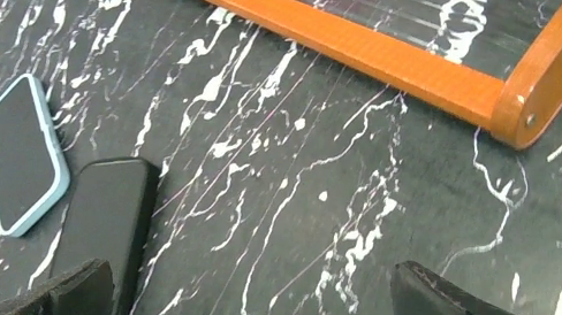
end effector tip to the light-blue-rimmed case at pixel (24, 223) distance:
30.2 cm
hand lateral shift for the black phone case at pixel (113, 192):
Left by 9.9 cm
depth of the black phone case at pixel (113, 192):
33.7 cm
